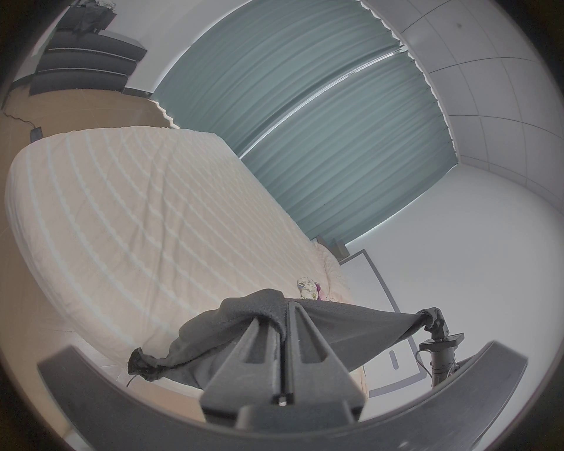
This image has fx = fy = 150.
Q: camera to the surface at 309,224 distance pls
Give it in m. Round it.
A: 2.0
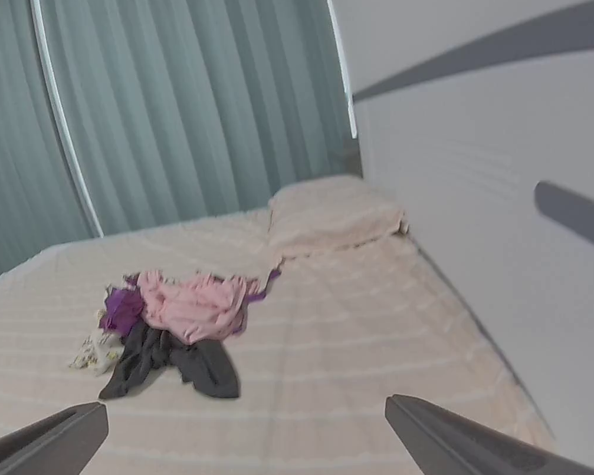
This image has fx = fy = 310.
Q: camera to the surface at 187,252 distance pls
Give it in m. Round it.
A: 1.1
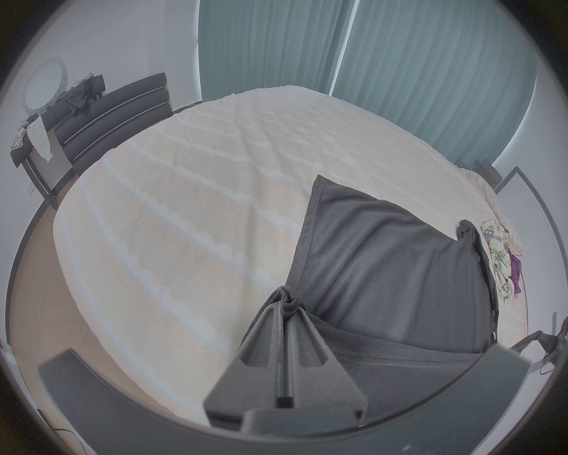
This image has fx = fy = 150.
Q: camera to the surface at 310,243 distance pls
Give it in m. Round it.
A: 0.2
